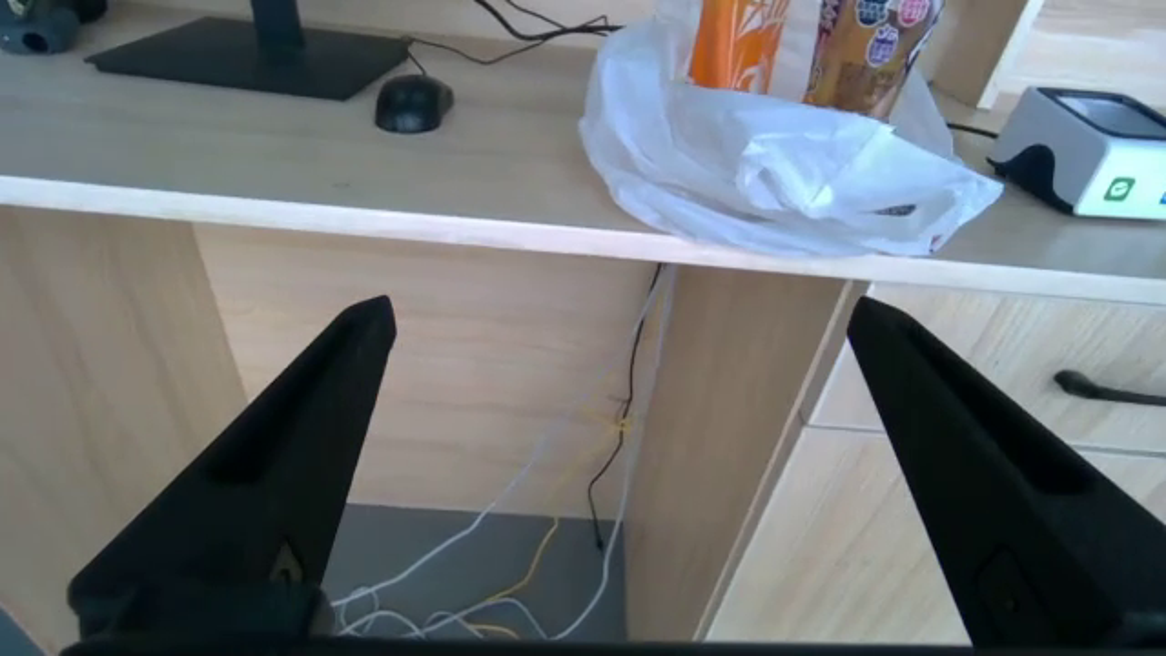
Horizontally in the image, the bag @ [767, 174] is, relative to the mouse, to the right.
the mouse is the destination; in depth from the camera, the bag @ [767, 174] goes farther
